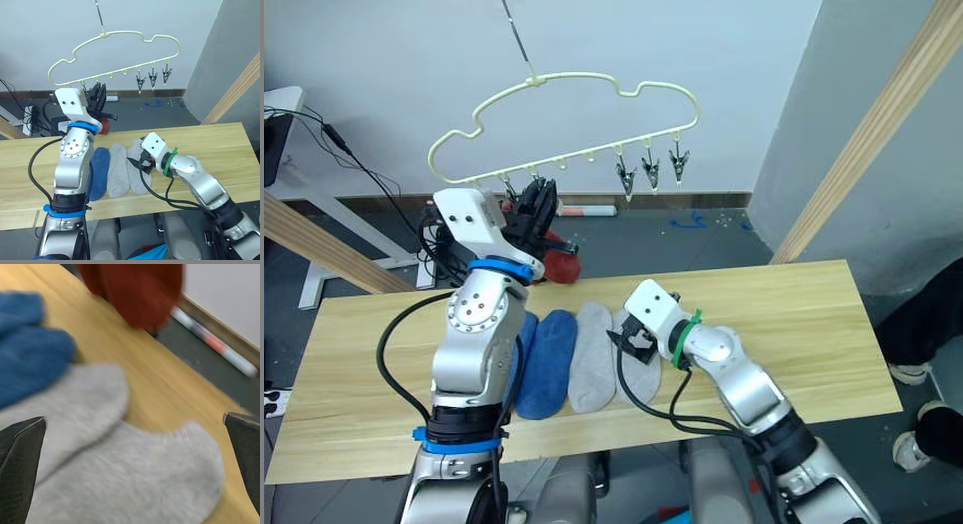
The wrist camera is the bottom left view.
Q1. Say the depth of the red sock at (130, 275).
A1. Estimated at 23.8 cm.

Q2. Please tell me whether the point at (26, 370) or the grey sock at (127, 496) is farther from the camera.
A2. the point at (26, 370)

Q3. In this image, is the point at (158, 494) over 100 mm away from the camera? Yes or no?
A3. yes

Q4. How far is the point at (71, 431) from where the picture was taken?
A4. That's 17.9 cm.

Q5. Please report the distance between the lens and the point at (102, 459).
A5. About 17.3 cm.

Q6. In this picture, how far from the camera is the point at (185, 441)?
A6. The camera is 18.6 cm from the point at (185, 441).

